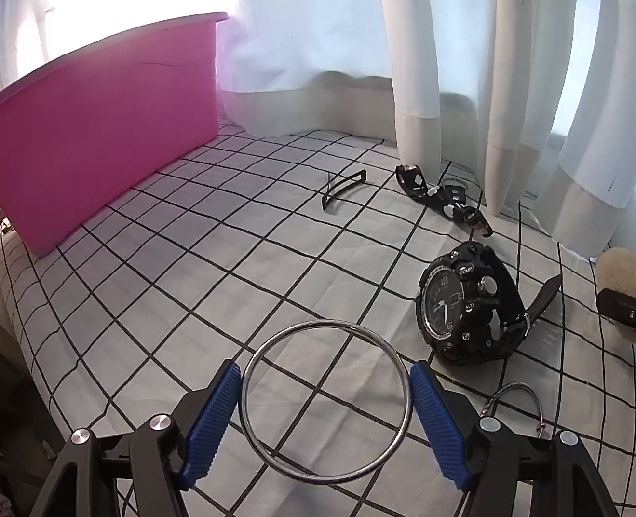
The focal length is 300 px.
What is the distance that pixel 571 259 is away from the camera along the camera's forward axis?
210 mm

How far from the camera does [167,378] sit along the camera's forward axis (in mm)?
141

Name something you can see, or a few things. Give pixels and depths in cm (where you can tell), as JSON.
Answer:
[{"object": "checked cloth", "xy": [181, 279], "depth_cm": 19.4}, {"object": "white curtains", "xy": [494, 87], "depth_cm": 18.4}, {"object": "black strap", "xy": [441, 202], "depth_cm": 23.6}, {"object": "black wristwatch", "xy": [466, 311], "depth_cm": 12.0}, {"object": "large silver bangle", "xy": [326, 402]}, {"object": "small wire ring", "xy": [519, 402]}]

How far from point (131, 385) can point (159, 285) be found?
0.077m

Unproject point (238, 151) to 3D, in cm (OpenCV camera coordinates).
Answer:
(-10.0, -13.6, 34.7)

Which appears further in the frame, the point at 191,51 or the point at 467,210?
the point at 191,51

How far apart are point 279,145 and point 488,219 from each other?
256 mm

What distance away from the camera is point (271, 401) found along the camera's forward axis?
0.442 ft

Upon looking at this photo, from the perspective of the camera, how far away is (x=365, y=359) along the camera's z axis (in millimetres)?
151

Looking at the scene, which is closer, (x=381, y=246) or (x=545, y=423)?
(x=545, y=423)

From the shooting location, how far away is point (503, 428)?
0.197ft

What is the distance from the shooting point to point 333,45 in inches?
12.46

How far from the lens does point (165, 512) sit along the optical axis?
1.45 inches

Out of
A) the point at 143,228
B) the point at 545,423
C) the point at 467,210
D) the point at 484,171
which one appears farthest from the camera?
the point at 484,171

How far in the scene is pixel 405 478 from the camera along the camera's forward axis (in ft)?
0.342

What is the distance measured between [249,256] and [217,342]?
0.234ft

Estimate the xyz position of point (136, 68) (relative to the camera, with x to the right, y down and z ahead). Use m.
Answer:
(-0.189, -0.206, 0.219)

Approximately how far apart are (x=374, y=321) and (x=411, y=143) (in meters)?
0.187
